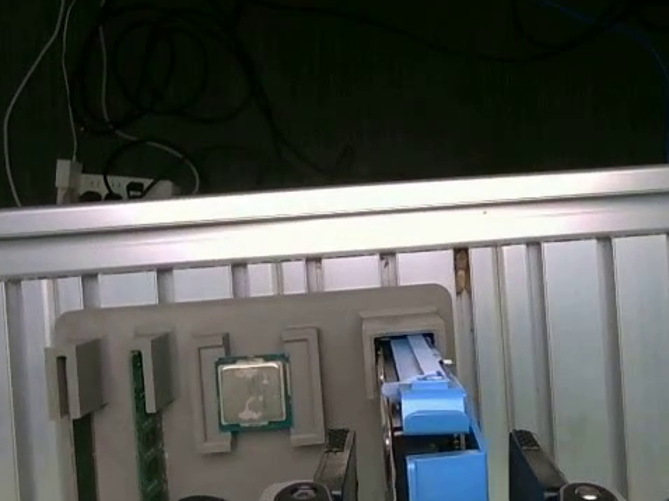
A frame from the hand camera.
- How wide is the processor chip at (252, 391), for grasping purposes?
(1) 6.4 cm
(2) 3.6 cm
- (2)
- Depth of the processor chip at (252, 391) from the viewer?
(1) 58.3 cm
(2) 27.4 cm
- (2)
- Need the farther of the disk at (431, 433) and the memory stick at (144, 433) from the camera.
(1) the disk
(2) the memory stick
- (2)
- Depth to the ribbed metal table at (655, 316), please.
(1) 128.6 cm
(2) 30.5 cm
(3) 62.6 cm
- (2)
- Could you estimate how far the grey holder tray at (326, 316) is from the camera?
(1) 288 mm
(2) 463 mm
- (1)
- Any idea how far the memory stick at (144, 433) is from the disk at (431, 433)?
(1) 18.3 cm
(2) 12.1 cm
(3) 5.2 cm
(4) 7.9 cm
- (1)
